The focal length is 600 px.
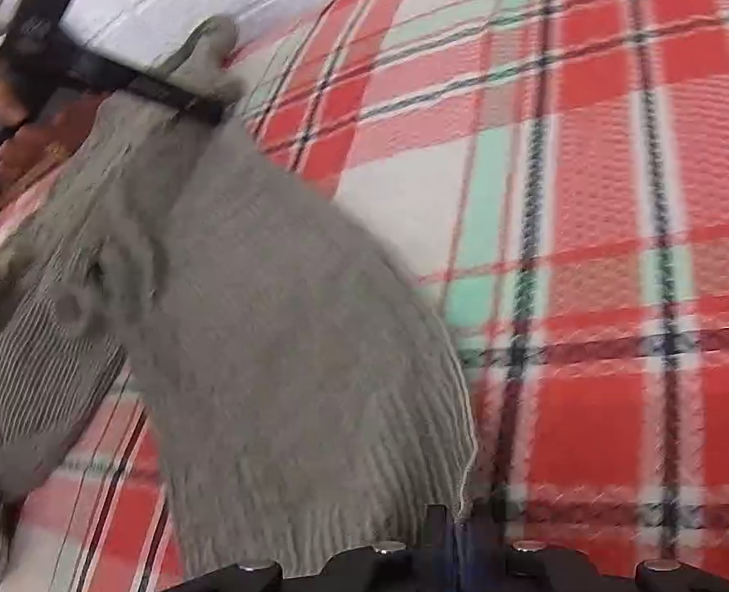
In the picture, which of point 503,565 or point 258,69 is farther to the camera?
point 258,69

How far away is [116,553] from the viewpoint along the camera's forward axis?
0.22m

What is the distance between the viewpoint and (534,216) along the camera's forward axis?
19.8cm

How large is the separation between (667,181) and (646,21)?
10.3cm

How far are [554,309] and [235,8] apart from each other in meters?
0.49

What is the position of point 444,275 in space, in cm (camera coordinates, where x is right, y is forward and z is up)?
(2.7, 20.5, 0.7)

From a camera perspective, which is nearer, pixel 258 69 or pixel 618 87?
pixel 618 87

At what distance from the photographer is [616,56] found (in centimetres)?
22.4

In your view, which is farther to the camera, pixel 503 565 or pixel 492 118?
pixel 492 118

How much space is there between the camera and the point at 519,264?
190 mm

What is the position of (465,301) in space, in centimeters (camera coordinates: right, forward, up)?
(3.2, 19.2, -0.2)

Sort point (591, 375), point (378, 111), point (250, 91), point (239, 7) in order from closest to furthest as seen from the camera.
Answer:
point (591, 375) → point (378, 111) → point (250, 91) → point (239, 7)

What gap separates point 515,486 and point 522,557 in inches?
2.55

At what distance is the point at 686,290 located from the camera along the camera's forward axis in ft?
0.49

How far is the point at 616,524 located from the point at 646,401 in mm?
32

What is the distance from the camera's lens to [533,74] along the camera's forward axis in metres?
0.25

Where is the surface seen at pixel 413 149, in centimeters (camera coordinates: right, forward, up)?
(2.0, 26.0, 6.3)

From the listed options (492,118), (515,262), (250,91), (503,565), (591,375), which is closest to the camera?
(503,565)

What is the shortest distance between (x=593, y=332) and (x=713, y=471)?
53mm

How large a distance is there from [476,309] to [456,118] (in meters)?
0.11

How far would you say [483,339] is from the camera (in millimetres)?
179

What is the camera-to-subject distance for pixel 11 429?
0.29 m

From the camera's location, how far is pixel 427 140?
25.8 cm
